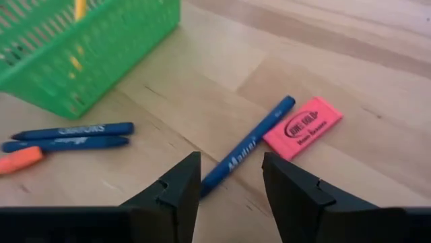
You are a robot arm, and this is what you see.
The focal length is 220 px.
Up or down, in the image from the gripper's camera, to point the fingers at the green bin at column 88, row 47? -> Move the hand up.
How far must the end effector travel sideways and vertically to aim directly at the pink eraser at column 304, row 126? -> 41 mm right and 9 mm up.
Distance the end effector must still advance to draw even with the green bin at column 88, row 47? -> Roughly 46 mm.
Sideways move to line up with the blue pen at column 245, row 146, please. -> I'd say 7 mm right.
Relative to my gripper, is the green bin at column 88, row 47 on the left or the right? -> Hmm, left.
